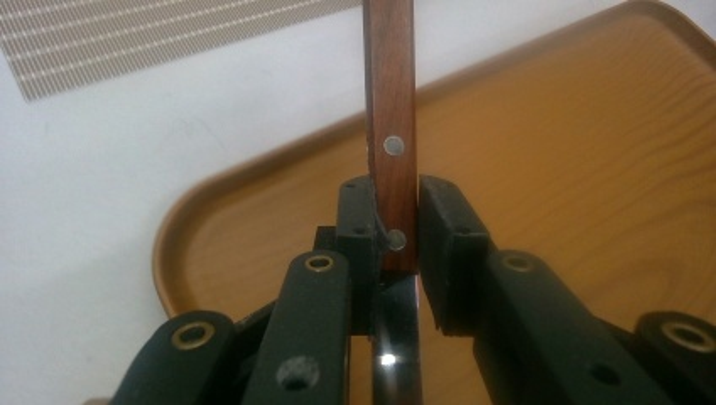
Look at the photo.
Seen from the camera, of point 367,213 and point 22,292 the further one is point 22,292.
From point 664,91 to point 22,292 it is 362 mm.
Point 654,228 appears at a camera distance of 200 mm.
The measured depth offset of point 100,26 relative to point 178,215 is 42 mm.
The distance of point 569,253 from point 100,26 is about 260 mm.
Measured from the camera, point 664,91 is 245 mm away.
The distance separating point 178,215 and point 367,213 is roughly 88 mm.
